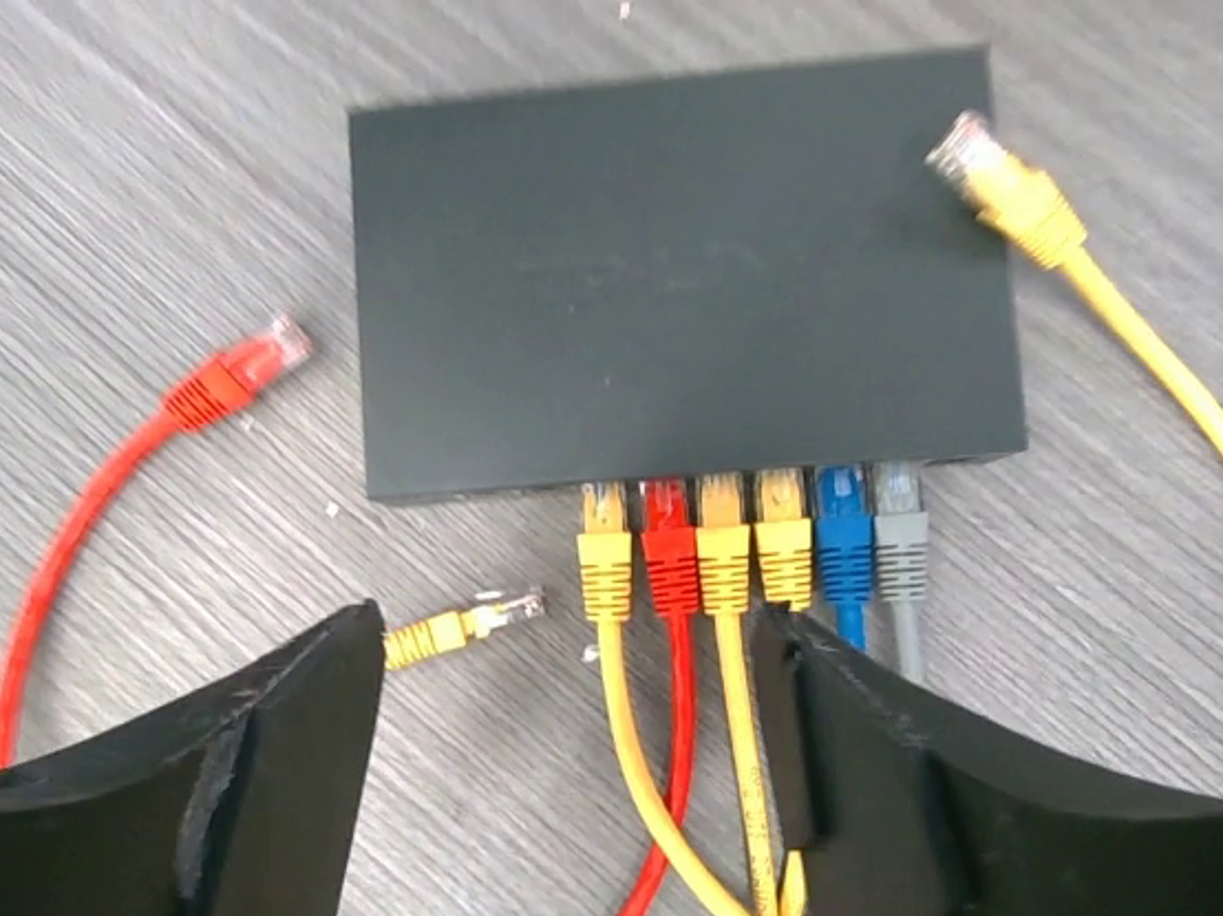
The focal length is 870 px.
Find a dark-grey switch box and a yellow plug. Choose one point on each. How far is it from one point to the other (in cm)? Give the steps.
Dark-grey switch box: pixel (683, 274), depth ≈ 20.7 cm
Yellow plug: pixel (605, 541), depth ≈ 21.2 cm
Gap across the image ≈ 6.7 cm
Depth gap = 21.2 - 20.7 = 0.5 cm
Distance = √(gap across the image² + depth gap²) = √(6.7² + 0.5²) = 6.7 cm
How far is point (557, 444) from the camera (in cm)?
20.7
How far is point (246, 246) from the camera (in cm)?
24.0
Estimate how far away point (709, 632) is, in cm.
22.6
